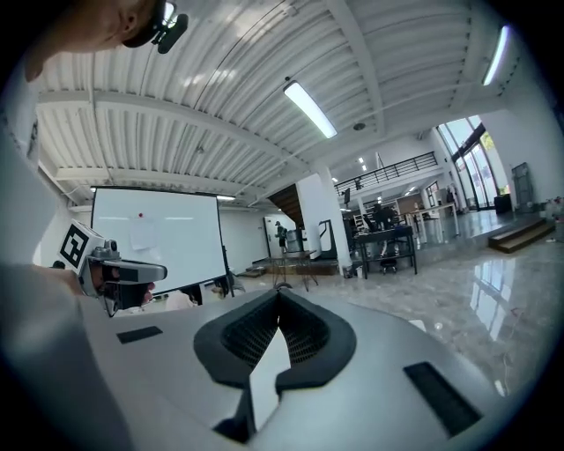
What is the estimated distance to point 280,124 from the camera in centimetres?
191.9

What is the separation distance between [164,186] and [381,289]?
5112 mm

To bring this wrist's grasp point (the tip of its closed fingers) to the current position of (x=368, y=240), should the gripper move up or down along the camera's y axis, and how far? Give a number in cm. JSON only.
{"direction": "down", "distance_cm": 27.2}

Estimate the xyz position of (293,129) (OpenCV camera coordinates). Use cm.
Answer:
(24.8, -164.9, 208.7)

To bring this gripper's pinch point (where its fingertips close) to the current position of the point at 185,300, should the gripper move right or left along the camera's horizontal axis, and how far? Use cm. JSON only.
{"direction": "left", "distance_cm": 126.4}

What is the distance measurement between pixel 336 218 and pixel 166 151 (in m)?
3.717

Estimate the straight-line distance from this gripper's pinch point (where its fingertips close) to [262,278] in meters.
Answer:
4.247

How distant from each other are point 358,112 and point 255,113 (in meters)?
1.737

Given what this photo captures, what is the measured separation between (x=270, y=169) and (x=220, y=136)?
131.5cm

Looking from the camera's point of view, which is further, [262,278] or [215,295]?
[262,278]

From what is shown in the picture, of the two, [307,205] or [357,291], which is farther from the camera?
[307,205]

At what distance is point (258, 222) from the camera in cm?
560.0

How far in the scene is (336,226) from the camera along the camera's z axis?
2971 millimetres

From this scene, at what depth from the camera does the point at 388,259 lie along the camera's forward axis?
2.202m

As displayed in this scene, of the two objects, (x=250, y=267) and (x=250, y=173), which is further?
(x=250, y=267)

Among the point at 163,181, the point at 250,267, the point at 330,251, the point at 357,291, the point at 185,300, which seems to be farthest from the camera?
the point at 250,267

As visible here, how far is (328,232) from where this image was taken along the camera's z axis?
346.3 cm

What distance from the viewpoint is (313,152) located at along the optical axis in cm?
290.9

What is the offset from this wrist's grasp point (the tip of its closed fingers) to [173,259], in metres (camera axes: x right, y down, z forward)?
(-0.920, 0.266, 0.852)

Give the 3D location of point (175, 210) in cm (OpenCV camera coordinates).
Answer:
(-97.4, -11.8, 106.5)

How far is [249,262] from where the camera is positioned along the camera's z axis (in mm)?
5044

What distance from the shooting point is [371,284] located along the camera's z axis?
1986 millimetres

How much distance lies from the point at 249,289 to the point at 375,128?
15.585 ft

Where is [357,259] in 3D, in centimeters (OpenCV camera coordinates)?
(175.6, 83.4, 273.0)

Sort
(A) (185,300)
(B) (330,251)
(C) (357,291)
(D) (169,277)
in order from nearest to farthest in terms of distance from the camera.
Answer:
(D) (169,277)
(A) (185,300)
(C) (357,291)
(B) (330,251)

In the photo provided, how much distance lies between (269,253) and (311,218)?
265.4 cm

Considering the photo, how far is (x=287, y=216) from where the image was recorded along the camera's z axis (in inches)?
232.04
